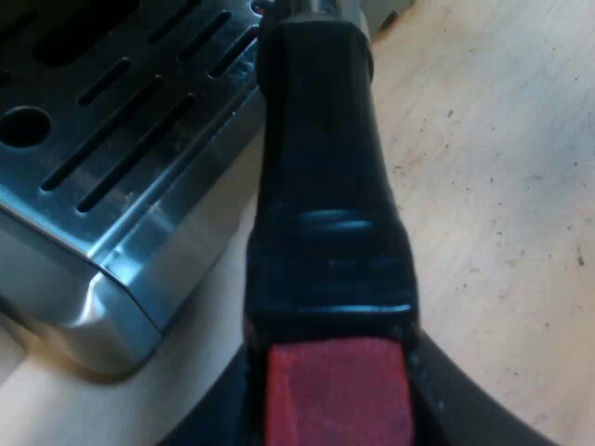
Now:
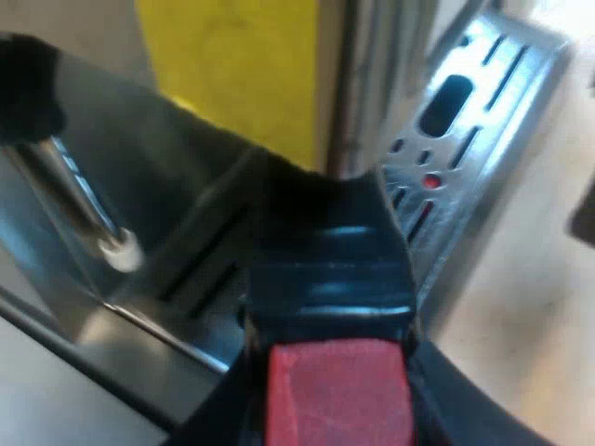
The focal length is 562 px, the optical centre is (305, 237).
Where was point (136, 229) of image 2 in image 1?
out of view
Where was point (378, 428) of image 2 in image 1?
moved
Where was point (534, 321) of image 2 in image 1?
hidden
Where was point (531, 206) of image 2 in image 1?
[396, 66]
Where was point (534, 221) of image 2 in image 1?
[397, 81]
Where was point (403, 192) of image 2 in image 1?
[229, 14]
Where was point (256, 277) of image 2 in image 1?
moved
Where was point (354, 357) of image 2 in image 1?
moved
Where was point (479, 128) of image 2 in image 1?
out of view
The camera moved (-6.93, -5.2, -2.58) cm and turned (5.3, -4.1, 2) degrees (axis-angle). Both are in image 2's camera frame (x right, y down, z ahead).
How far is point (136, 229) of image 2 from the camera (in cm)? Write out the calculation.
Same point in image 1: out of view, so can't triangulate
Estimated depth: about 24.0 cm
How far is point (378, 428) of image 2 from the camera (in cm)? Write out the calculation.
Same point in image 1: it moved, so can't triangulate
Estimated depth: about 7.8 cm
